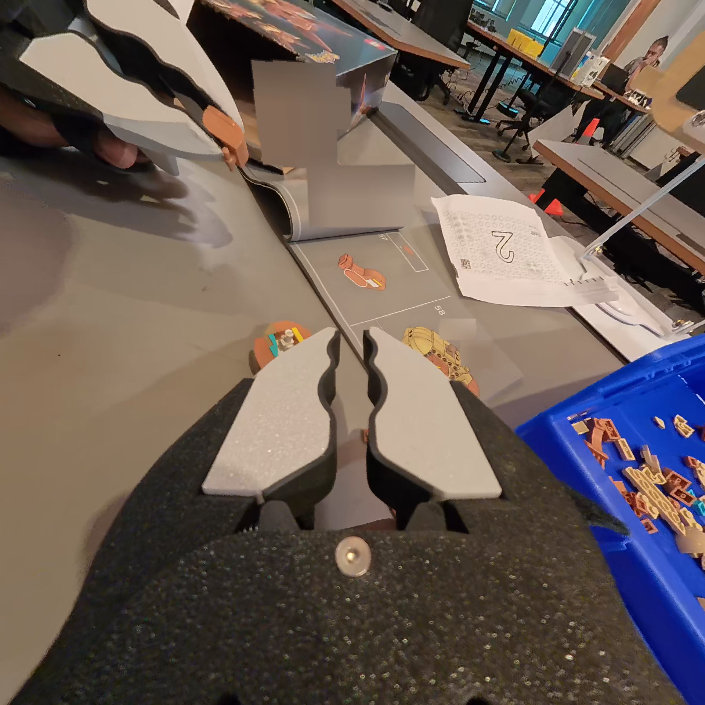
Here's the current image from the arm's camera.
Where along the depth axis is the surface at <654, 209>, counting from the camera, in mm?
The depth is 1297 mm.

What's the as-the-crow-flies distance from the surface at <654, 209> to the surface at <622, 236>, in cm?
Best guess: 22.3 cm.

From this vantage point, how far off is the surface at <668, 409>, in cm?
That's 27.4 cm.

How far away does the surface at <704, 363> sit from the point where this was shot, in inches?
Roughly 9.4 in from the viewpoint.

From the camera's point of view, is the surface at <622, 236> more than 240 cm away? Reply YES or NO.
NO

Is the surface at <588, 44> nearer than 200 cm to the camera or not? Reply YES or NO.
NO

